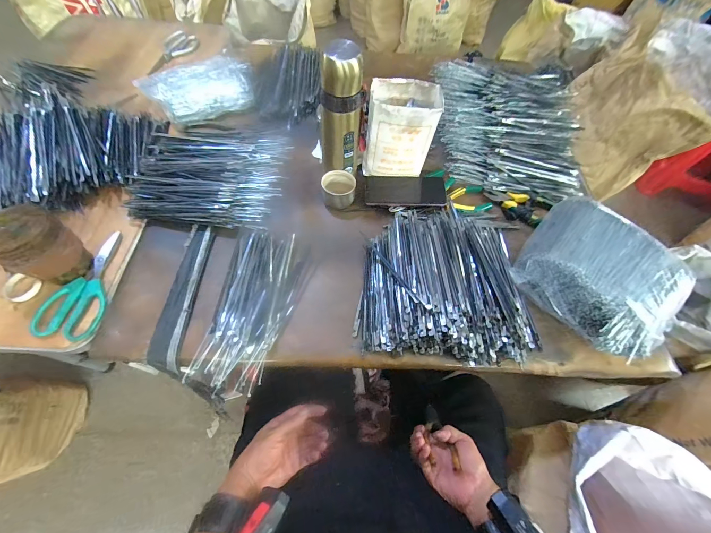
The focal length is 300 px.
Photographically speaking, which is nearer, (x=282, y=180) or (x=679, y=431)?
(x=282, y=180)

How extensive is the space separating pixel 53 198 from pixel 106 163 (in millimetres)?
103

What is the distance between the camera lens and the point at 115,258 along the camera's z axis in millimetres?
510

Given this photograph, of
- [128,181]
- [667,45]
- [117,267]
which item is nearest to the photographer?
[117,267]

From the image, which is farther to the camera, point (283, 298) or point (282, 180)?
point (282, 180)

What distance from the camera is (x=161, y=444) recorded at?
89.3 centimetres

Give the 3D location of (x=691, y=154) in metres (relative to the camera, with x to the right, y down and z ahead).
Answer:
(1.738, -0.582, 1.559)

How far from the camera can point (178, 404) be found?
0.933 metres

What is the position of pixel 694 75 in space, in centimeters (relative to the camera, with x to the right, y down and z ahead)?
(95.8, -54.2, 85.1)

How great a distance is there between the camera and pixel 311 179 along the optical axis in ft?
1.955

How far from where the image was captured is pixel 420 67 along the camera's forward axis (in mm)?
864

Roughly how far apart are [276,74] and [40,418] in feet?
3.493

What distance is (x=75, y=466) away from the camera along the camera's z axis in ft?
2.802

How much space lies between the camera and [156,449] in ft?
2.905

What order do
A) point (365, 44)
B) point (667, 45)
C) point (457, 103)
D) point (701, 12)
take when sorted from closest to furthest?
point (457, 103), point (667, 45), point (701, 12), point (365, 44)

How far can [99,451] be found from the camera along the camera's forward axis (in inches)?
34.60

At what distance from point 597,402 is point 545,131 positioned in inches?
41.02

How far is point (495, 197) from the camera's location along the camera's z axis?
0.600 metres

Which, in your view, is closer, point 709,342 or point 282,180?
point 282,180

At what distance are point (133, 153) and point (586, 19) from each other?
5.326ft

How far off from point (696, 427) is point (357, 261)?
0.806 m

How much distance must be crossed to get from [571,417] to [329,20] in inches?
108.03

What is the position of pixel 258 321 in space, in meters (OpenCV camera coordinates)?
(-0.142, 0.081, 0.442)
